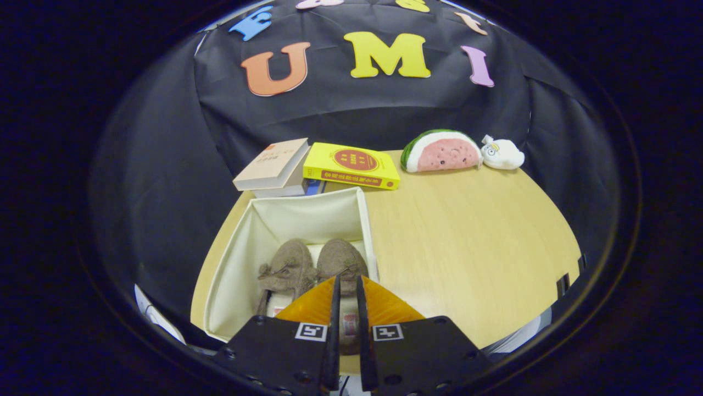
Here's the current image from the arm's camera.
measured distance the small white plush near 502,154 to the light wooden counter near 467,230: 42.0 cm.
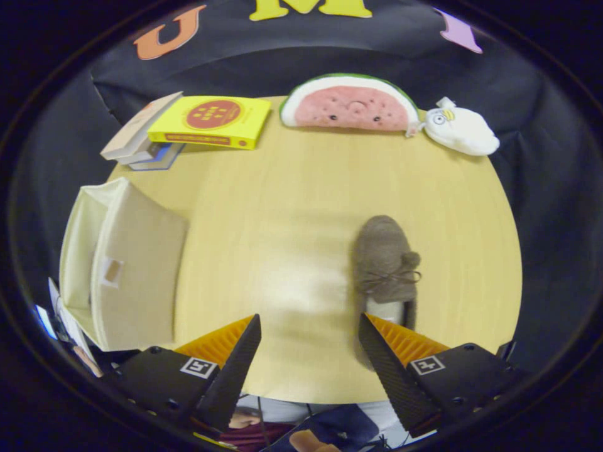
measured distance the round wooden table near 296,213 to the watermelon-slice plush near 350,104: 27.0 cm.
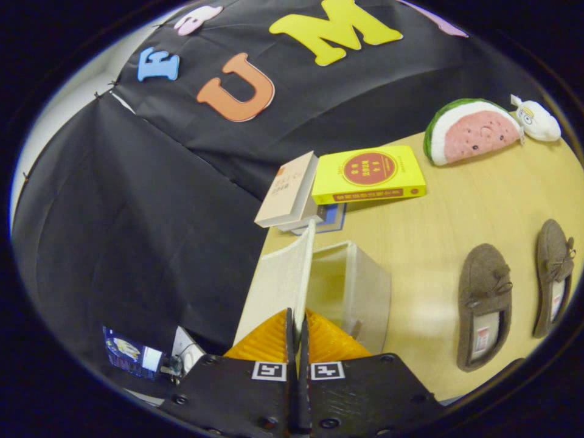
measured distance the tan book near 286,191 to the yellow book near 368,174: 23.9 cm.
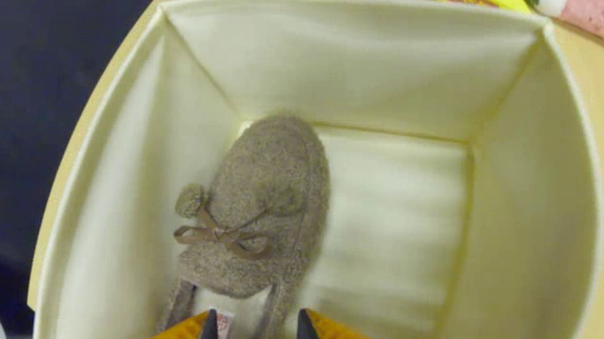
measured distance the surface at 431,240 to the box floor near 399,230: 2.7 cm.
